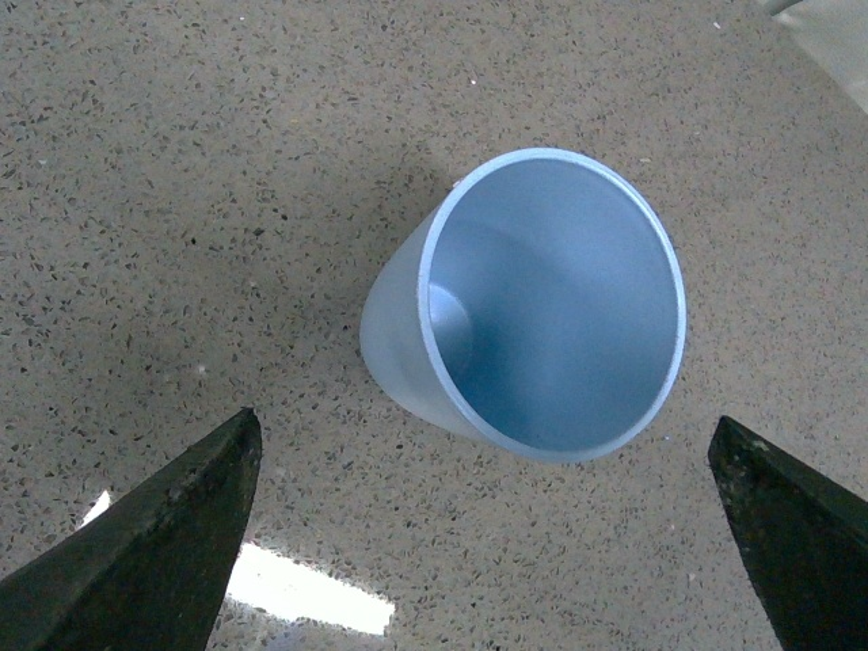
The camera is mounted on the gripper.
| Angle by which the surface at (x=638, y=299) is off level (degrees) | 85 deg |
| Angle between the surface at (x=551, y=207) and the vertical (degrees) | 1 deg |
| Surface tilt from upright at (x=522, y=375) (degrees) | 5 deg |
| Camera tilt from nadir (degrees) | 24 deg |
